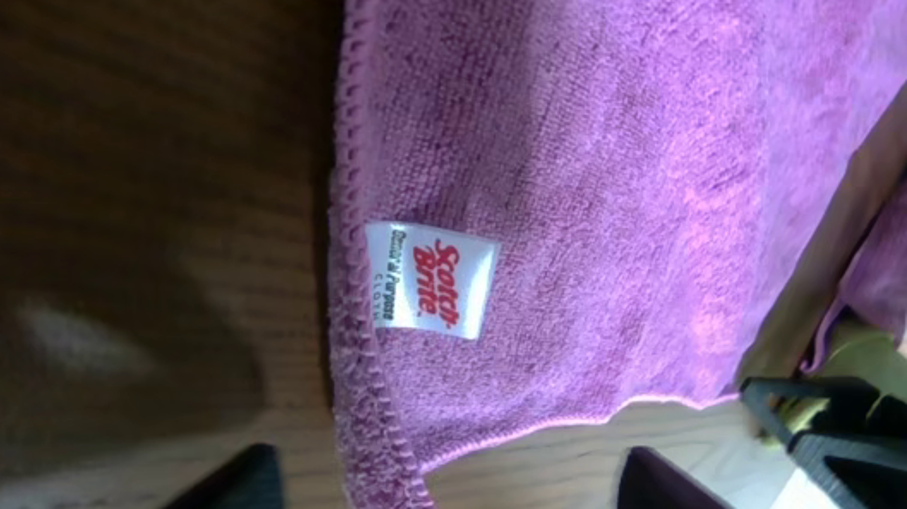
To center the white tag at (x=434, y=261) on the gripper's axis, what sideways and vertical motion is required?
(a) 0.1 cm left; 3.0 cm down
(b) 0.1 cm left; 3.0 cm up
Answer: b
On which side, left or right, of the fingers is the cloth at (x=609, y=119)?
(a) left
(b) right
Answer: b
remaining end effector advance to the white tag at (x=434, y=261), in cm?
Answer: 2.3 cm
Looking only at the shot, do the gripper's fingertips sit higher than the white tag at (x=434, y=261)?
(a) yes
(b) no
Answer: b
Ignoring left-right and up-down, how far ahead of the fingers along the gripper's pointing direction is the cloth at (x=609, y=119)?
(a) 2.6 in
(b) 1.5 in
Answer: a
